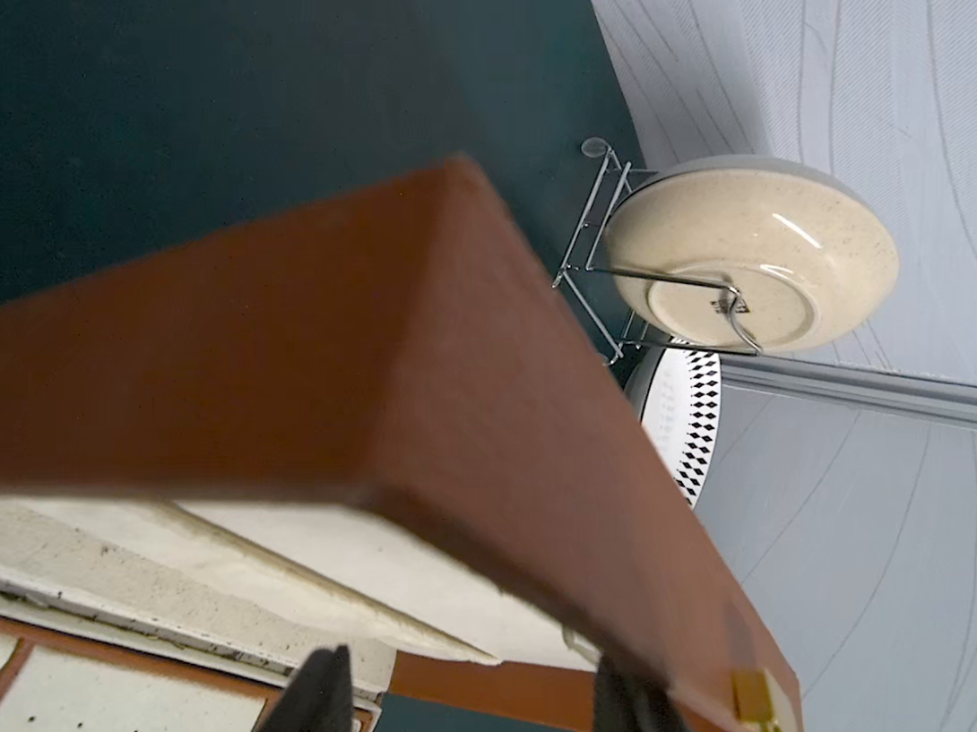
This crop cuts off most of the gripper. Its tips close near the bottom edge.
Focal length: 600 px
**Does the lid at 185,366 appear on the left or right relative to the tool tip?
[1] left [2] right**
1

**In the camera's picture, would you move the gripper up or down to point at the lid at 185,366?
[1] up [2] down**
1

